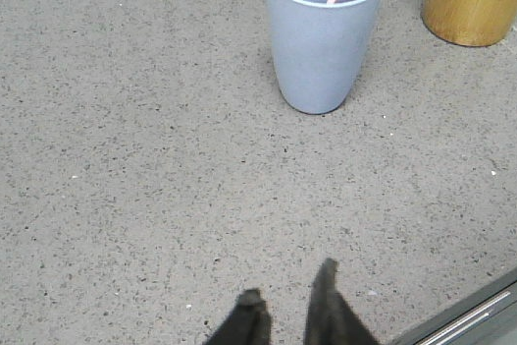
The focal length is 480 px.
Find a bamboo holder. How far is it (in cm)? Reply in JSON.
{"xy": [462, 22], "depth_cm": 42.1}
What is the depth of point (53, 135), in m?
0.368
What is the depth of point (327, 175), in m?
0.356
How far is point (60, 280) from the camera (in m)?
0.305
